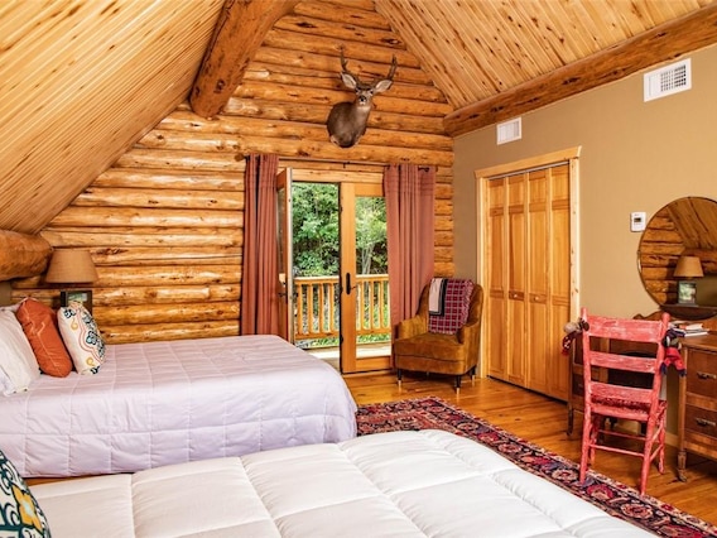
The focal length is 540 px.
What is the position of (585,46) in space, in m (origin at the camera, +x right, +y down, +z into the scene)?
(1.73, -1.70, 4.13)

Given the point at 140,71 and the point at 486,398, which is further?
the point at 486,398

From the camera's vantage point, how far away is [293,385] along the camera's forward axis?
316 centimetres

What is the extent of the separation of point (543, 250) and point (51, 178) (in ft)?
12.9

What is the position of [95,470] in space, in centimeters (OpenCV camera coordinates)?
(-138, 106, 287)

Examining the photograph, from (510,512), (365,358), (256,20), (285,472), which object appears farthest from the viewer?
(365,358)

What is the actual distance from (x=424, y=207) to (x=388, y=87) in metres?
1.36

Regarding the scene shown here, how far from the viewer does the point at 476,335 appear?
532 cm

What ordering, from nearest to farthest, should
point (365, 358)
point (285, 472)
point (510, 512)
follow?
point (510, 512) < point (285, 472) < point (365, 358)

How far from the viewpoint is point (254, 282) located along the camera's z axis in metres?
5.24

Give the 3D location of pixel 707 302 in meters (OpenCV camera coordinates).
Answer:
(2.23, 0.21, 3.46)

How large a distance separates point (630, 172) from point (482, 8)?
72.2 inches

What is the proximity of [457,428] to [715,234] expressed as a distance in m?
2.15

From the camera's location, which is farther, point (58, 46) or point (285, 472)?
point (58, 46)

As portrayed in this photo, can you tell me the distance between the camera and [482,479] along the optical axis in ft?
5.50

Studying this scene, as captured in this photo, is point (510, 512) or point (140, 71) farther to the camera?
point (140, 71)

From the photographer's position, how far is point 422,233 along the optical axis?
593 cm

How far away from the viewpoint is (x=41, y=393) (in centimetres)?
283

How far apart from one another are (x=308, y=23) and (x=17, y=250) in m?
3.47

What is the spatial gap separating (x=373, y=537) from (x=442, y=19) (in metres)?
4.80

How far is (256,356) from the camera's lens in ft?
12.0

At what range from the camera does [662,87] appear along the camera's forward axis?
146 inches

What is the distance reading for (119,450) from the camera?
287cm
